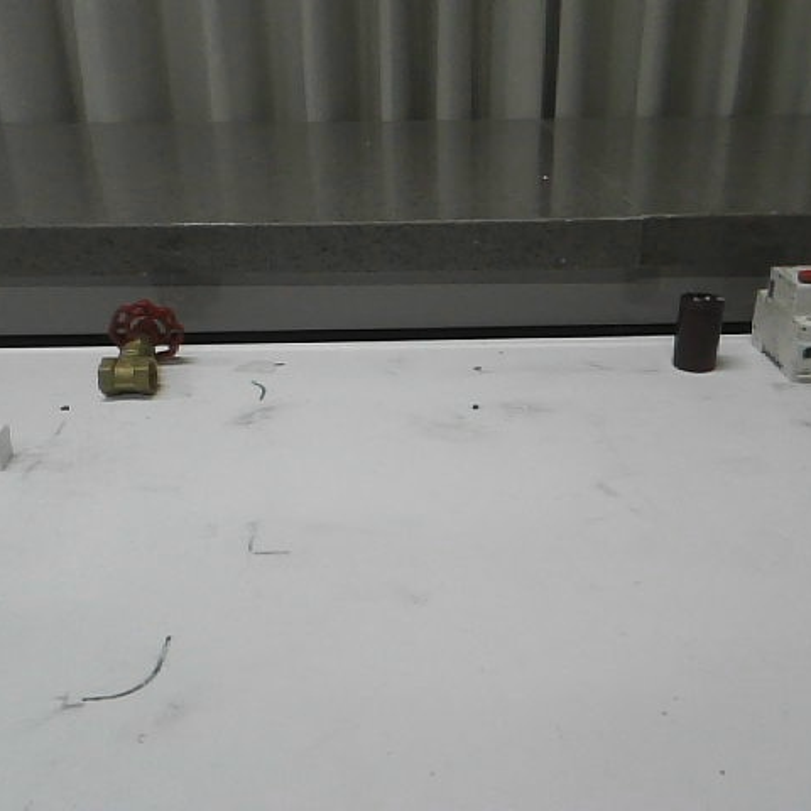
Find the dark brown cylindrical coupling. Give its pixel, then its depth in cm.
(700, 316), 57.5 cm
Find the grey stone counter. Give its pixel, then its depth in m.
(53, 227), 0.624 m
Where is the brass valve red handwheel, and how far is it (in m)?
(146, 333), 0.600 m
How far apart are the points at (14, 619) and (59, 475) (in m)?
0.13
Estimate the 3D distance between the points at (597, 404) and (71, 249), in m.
0.40
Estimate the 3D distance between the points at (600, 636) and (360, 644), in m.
0.10
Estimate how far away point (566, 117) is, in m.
1.21
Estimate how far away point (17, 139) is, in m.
1.22
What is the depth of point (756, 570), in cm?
38.6
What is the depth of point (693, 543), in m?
0.41
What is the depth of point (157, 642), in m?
0.35
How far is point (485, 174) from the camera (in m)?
1.30
